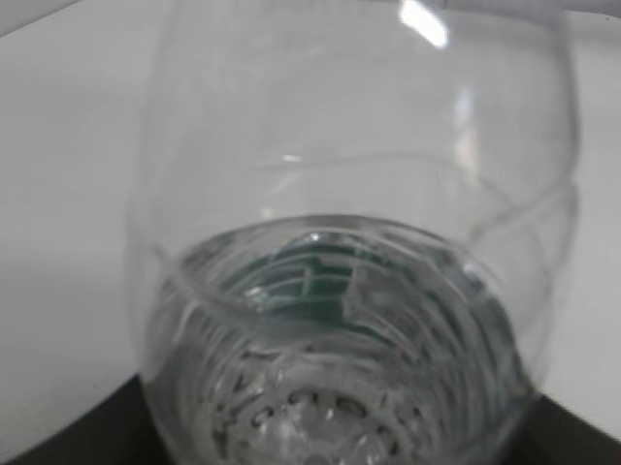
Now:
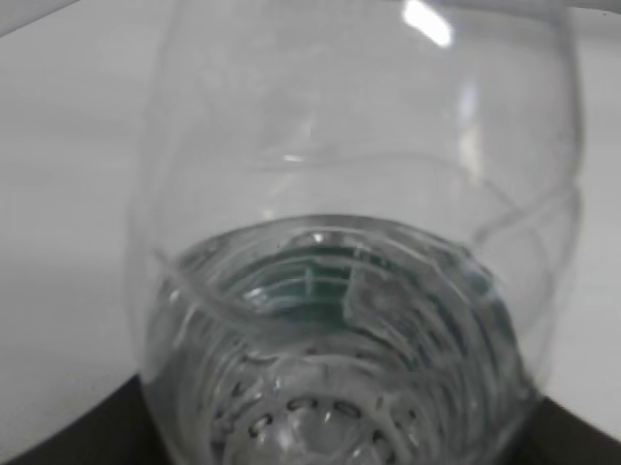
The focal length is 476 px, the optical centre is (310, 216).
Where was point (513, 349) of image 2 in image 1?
[511, 347]
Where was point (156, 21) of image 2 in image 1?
[157, 22]
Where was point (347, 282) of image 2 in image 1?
[349, 279]
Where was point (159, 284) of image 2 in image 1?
[160, 283]
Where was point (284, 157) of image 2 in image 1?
[283, 157]
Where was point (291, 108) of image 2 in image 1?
[291, 108]
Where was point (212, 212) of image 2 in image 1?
[213, 212]
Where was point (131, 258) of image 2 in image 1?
[132, 257]
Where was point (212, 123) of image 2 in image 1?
[212, 124]
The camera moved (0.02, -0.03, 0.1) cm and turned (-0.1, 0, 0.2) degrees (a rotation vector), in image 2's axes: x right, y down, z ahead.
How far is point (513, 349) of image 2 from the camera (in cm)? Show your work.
In image 1: (511, 347)
Lens distortion: small
Without the rotation = (511, 347) rotated by (0.1, 0, -0.2) degrees = (511, 345)
Disparity in y = 345 - 349 = -4 px, too small to triangulate
Depth ~ 18.5 cm
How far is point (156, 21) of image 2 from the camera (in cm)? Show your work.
In image 1: (157, 22)
Lens distortion: small
Without the rotation = (157, 22) rotated by (0.1, 0, -0.2) degrees = (156, 22)
Disparity in y = 22 - 21 = 1 px, too small to triangulate
Depth ~ 46.1 cm
